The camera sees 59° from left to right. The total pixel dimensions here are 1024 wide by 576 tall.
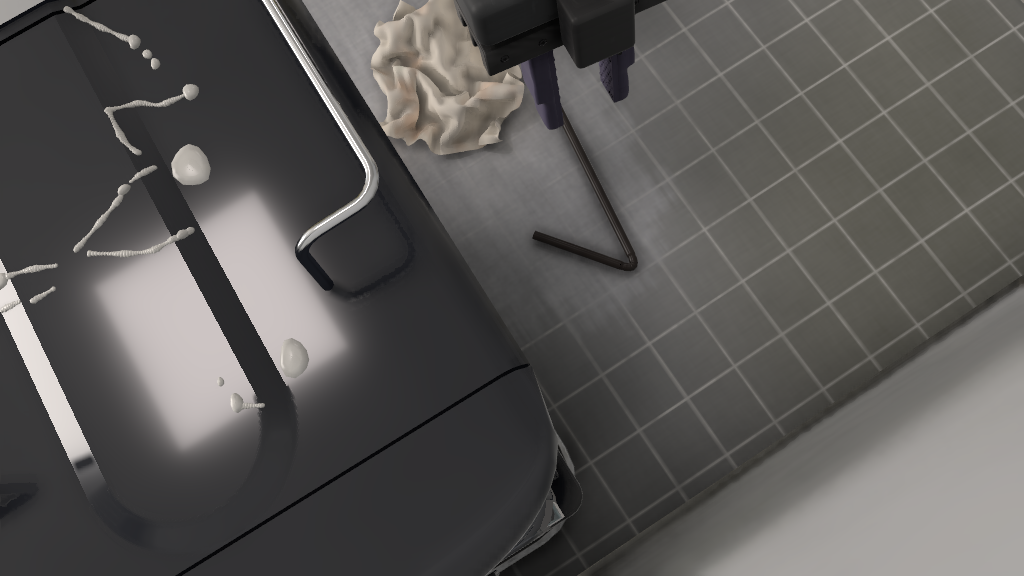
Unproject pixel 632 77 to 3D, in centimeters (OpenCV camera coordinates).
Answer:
(8.2, -14.3, 60.7)

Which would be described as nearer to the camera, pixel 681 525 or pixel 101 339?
pixel 101 339

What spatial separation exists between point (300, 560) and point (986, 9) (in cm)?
57.7

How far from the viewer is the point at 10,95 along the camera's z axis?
0.974ft

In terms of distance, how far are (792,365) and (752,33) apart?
0.748 feet

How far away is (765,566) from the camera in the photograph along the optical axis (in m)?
0.208

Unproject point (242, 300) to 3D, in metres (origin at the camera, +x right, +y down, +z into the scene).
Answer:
(-0.083, 0.004, 0.277)

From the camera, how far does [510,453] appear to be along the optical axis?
0.261 metres

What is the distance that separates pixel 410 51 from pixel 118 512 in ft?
1.375

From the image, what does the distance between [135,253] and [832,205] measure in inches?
17.34

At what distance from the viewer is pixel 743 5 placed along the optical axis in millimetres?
615

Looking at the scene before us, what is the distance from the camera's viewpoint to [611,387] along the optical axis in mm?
557

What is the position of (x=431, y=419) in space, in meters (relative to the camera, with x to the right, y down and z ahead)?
(-0.024, 0.039, 0.268)

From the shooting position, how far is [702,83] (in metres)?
0.602

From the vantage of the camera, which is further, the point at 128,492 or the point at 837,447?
the point at 837,447

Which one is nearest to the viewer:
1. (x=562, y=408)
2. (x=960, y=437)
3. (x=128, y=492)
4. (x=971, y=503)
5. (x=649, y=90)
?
(x=971, y=503)

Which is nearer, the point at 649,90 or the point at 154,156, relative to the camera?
the point at 154,156

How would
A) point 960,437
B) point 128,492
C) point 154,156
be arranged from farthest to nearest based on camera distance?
point 154,156 > point 128,492 > point 960,437

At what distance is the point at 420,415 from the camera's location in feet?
0.869

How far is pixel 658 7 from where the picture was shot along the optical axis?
24.35 inches

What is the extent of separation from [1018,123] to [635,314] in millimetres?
279

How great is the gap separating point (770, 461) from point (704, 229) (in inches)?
6.37

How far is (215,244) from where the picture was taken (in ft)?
0.927
